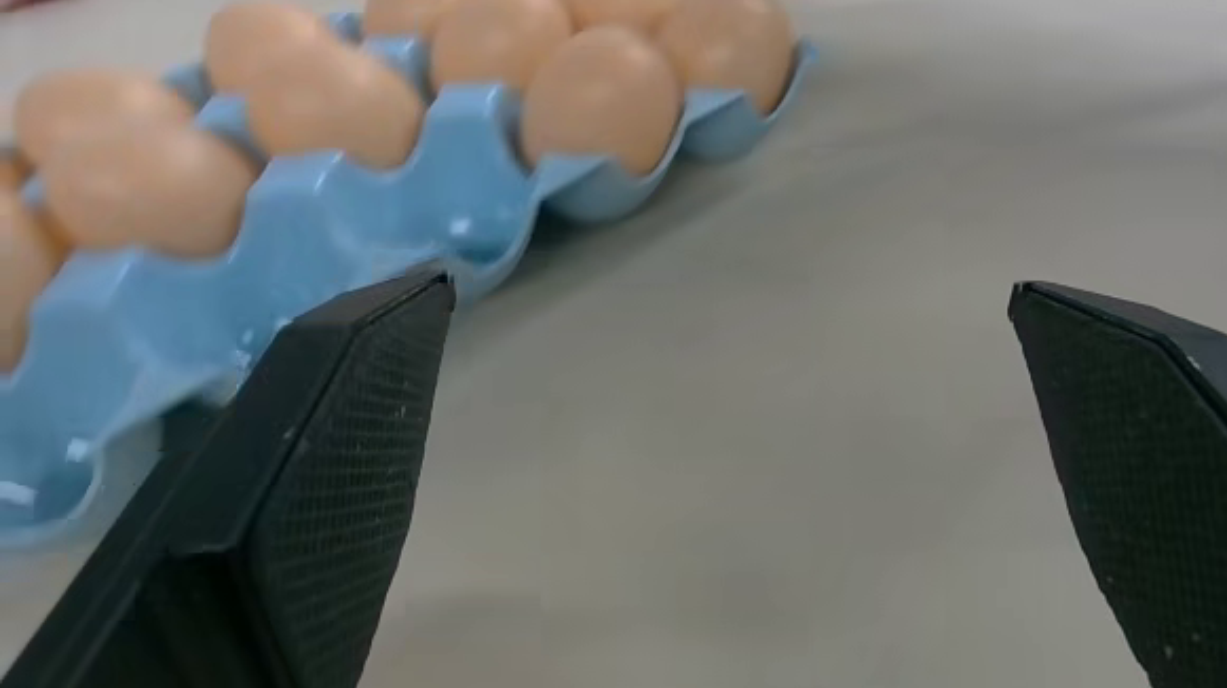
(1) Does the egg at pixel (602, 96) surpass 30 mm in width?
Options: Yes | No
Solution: Yes
